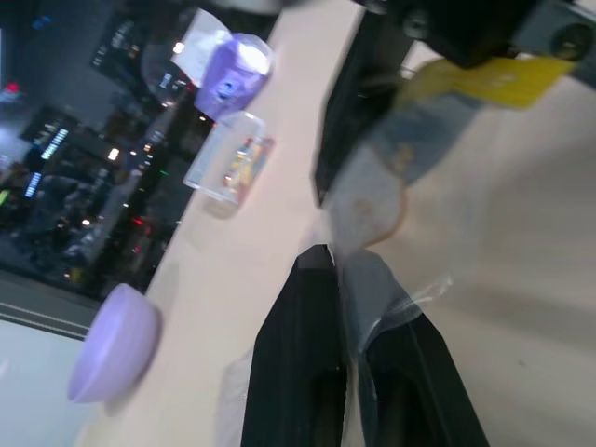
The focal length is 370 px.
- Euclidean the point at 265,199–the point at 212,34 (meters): 0.31
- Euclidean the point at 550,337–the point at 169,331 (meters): 0.35
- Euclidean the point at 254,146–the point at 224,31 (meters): 0.21
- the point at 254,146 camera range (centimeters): 41
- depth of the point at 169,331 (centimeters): 38
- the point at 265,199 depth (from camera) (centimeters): 35
